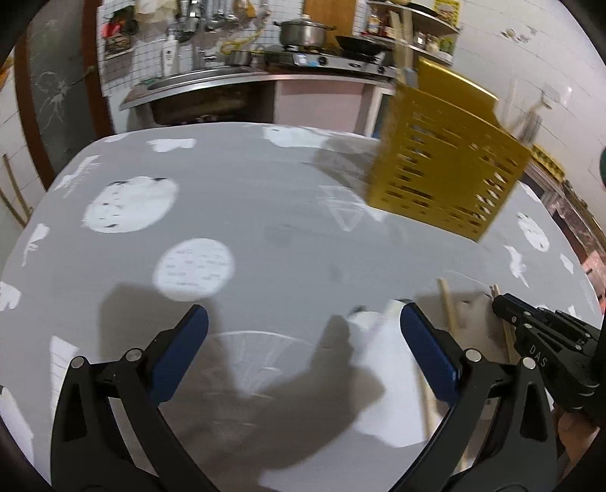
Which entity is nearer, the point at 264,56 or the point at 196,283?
the point at 196,283

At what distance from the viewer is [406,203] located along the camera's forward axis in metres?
0.222

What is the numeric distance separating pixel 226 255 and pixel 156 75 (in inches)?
53.51

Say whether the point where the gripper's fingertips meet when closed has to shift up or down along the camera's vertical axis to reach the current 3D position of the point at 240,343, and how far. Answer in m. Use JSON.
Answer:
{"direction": "down", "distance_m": 0.028}

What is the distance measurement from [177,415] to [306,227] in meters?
0.175

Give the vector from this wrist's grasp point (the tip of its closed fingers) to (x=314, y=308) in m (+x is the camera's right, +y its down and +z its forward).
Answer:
(0.008, 0.011, 0.024)

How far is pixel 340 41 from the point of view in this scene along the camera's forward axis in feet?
3.269

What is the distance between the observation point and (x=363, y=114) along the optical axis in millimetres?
1179

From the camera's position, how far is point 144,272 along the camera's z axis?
0.151 metres

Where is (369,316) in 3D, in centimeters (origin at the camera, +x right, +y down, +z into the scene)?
(4.7, 5.3, 15.4)

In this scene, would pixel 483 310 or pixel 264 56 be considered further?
pixel 264 56

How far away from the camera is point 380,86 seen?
1029 mm

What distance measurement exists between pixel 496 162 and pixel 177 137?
1.349ft

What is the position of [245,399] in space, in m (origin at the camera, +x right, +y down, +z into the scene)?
(-0.033, 0.090, 0.108)

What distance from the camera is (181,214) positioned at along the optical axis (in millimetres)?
196

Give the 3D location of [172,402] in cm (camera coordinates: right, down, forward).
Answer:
(-7.7, 9.5, 9.7)

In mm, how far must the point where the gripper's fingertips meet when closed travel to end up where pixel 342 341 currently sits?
41

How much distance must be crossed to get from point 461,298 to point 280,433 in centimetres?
17.8

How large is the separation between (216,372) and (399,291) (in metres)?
0.144

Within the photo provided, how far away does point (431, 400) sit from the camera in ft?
0.364

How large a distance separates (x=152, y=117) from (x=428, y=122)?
0.989 metres

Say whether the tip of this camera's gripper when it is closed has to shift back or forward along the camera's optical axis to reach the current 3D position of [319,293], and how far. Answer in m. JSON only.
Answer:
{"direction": "forward", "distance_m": 0.032}

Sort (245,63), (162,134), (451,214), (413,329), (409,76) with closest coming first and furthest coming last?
1. (413,329)
2. (409,76)
3. (451,214)
4. (162,134)
5. (245,63)

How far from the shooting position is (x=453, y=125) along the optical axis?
0.498 feet

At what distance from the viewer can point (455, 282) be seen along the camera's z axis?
0.179m

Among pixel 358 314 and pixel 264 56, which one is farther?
pixel 264 56

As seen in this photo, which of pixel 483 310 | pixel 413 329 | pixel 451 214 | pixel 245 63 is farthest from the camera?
pixel 245 63
